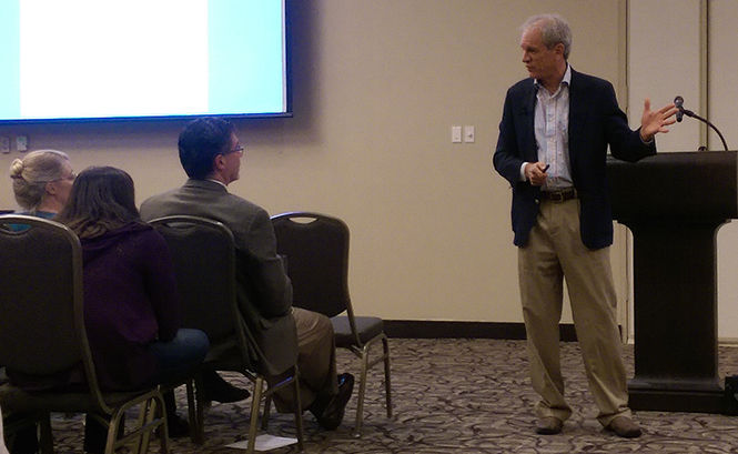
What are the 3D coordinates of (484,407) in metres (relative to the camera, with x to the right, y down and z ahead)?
(0.49, 0.77, 4.13)

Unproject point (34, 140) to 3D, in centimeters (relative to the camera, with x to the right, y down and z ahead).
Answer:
(-231, -60, 670)

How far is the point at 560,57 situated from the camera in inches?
139

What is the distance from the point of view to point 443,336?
6.23 metres

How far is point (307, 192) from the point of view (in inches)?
251

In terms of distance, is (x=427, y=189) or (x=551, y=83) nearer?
(x=551, y=83)

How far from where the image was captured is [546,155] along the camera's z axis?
141 inches

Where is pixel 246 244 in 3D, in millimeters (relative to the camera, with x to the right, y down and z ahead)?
(-397, 58, 3146)

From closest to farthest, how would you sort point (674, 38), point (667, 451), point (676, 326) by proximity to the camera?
point (667, 451) < point (676, 326) < point (674, 38)

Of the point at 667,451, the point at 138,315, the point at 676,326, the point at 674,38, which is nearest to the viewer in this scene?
the point at 138,315

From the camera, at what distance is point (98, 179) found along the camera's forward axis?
2.76m

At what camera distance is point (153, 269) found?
2656mm

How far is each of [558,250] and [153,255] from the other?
5.14ft

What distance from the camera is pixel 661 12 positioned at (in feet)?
19.0

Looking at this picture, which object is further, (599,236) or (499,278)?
(499,278)

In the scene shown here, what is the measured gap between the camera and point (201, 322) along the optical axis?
314 cm

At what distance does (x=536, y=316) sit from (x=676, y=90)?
2.72 metres

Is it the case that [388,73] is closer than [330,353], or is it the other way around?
[330,353]

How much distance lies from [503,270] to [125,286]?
3.84 meters

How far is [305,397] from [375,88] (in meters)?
3.07

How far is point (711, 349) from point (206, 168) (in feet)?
7.09

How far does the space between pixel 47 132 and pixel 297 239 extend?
11.9 feet

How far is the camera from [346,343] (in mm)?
3756
